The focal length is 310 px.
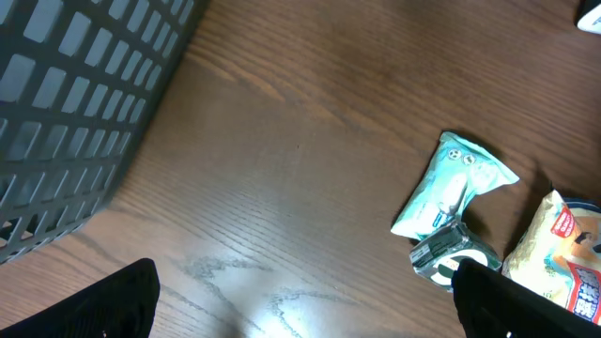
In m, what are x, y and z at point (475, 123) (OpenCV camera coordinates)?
(0.194, -0.052, 0.340)

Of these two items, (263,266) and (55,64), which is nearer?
(55,64)

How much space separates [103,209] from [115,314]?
0.33m

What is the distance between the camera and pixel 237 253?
353 mm

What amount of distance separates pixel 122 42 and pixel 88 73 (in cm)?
3.8

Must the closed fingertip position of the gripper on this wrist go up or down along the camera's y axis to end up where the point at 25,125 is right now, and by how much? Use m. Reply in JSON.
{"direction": "up", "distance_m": 0.060}

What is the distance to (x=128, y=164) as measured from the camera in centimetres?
35.1

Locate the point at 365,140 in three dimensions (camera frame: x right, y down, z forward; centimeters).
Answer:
(7.2, -3.3, 34.5)

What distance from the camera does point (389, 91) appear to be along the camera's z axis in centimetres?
34.3

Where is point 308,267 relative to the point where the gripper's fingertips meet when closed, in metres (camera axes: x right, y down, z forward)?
(0.008, 0.079, 0.255)

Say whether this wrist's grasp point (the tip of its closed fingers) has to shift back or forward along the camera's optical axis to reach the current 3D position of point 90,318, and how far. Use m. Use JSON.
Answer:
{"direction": "back", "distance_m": 0.025}

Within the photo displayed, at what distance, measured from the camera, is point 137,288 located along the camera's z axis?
0.09 m

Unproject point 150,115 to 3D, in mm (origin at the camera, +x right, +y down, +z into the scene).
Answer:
(-173, -61, 346)

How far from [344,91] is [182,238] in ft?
0.83

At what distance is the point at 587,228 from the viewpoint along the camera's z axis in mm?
324

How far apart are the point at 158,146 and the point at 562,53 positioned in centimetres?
46.4

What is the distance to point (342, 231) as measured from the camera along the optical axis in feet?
1.14

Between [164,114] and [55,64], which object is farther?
[164,114]

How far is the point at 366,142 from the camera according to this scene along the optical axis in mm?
345

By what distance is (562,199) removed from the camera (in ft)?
1.09

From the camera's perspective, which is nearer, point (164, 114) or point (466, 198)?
point (466, 198)

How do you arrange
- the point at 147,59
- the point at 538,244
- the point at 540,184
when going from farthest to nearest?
the point at 540,184 > the point at 538,244 > the point at 147,59

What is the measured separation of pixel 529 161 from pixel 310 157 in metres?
0.24

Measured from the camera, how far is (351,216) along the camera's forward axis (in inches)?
13.69

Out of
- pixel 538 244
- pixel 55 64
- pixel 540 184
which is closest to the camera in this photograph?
pixel 55 64

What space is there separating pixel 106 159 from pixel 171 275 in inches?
6.05

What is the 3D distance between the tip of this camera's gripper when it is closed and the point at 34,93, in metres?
0.19
